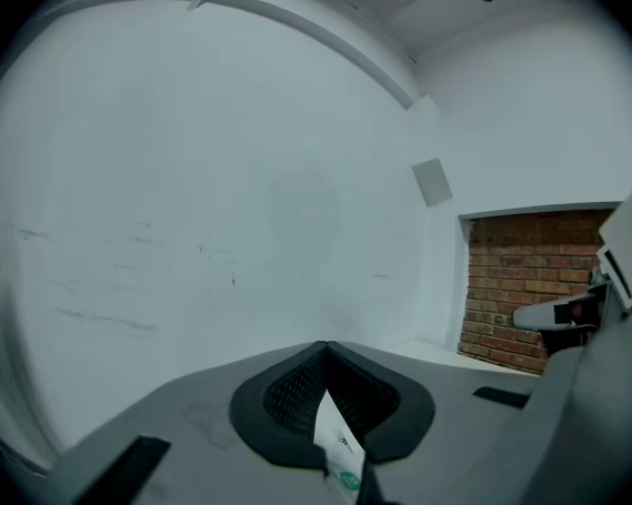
**What is the depth value of the point at x=340, y=228?
1) 25.4cm
2) 47.9cm**
2)

**How far back from the lens is the point at x=179, y=181?
1) 27.8cm
2) 7.8cm
3) 14.7cm**
1)

**Tell me whether the point at x=430, y=371 is closer to the camera than the point at x=465, y=341.
1) Yes
2) No**
1)

**From the camera, how far is the point at x=460, y=262?
1) 30.6cm
2) 65.5cm**
2)

**Distance from the point at x=340, y=228 to the point at x=460, y=262?
1) 133.6cm
2) 65.9cm
3) 270.8cm**
2)

**What is the distance between the point at x=179, y=181 and the point at x=465, y=341, measured point to point?
1) 68.4cm
2) 125.8cm
3) 231.3cm
4) 425.5cm**
2)

**Which is the far one, the point at x=335, y=263 or the point at x=294, y=399?
1) the point at x=294, y=399
2) the point at x=335, y=263**
2)

